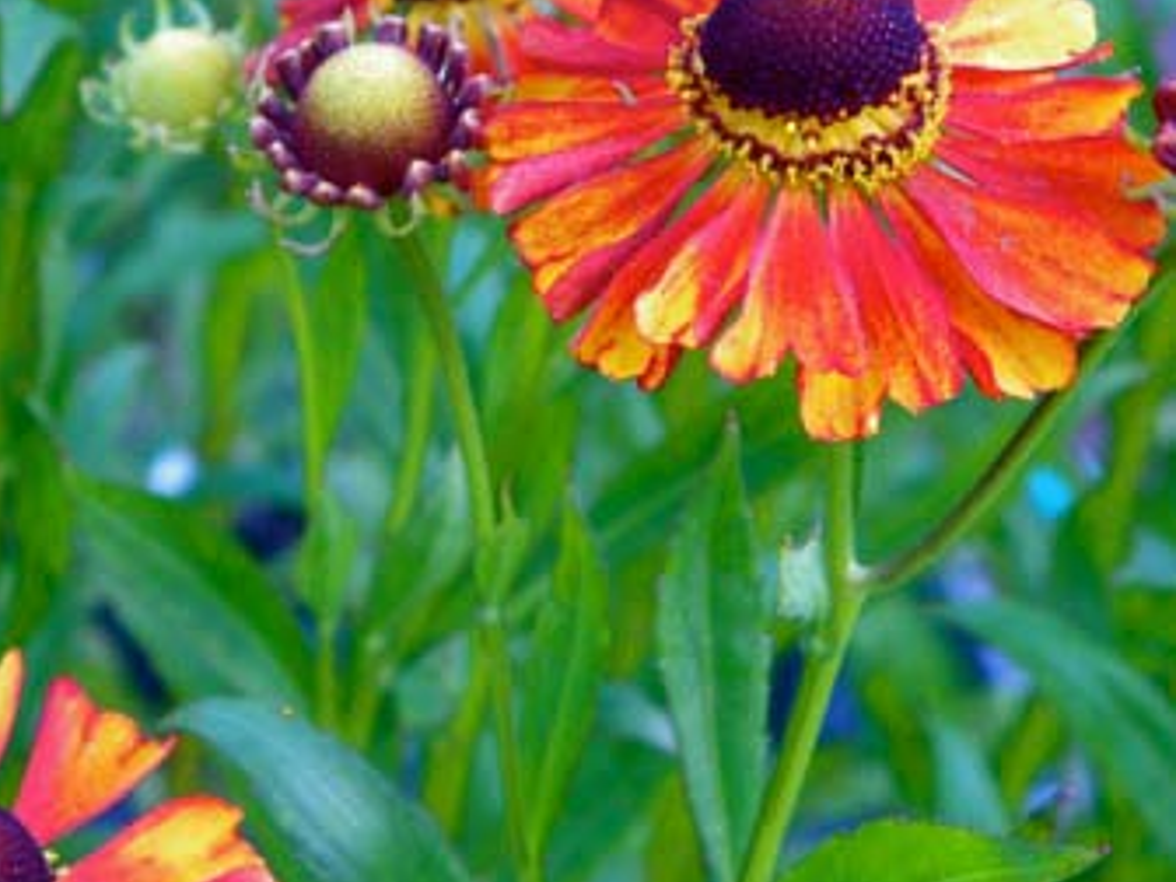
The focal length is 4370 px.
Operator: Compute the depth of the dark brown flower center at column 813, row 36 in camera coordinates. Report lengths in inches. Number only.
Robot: 15.2
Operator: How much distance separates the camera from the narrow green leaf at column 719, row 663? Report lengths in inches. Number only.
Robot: 16.3
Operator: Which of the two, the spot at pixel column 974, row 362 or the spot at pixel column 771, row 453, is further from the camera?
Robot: spot at pixel column 771, row 453
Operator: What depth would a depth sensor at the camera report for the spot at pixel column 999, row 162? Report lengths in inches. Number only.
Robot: 15.3
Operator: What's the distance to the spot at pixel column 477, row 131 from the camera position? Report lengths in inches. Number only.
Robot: 15.7
